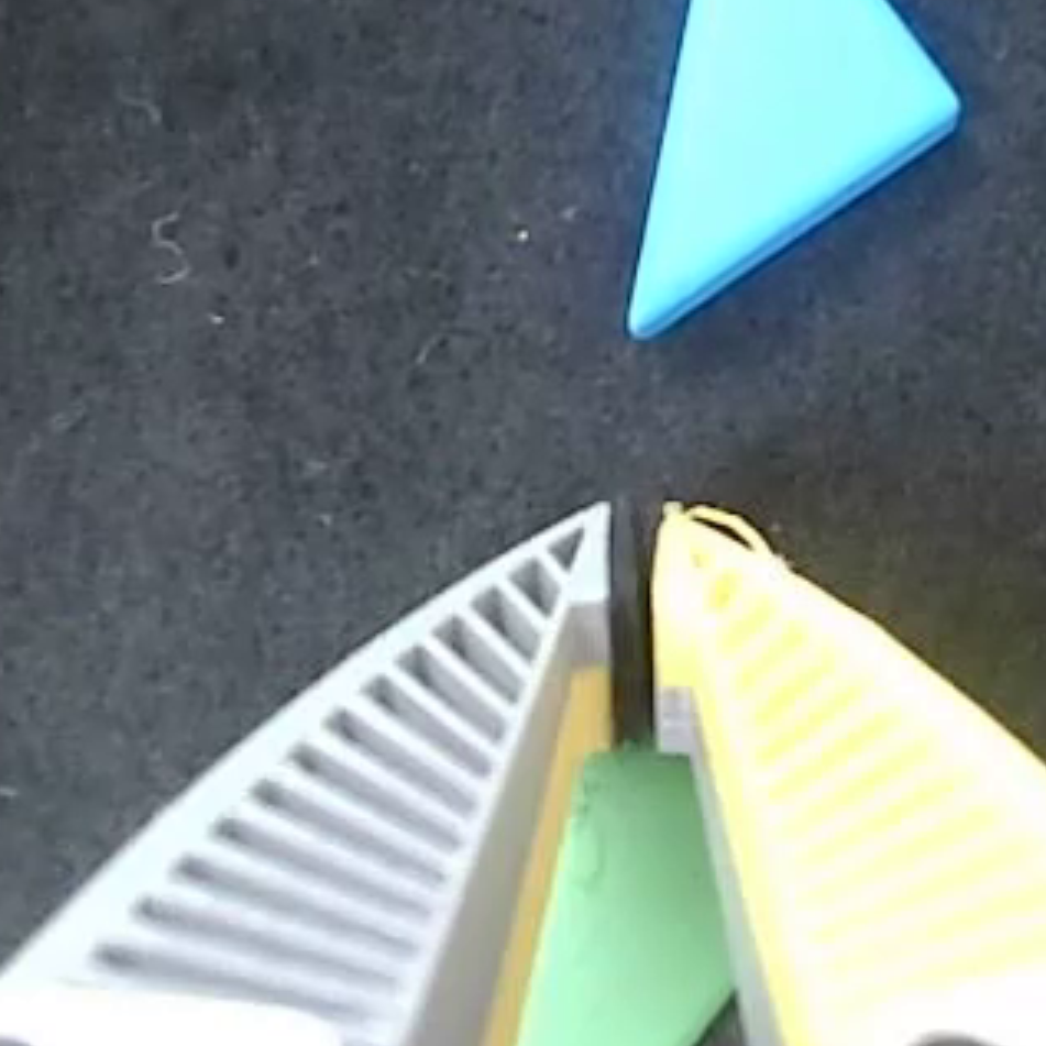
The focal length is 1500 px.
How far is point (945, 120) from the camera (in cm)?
12.5
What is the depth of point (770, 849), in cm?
9.3
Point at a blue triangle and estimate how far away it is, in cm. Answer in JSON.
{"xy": [783, 84], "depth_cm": 12.6}
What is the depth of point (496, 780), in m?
0.096
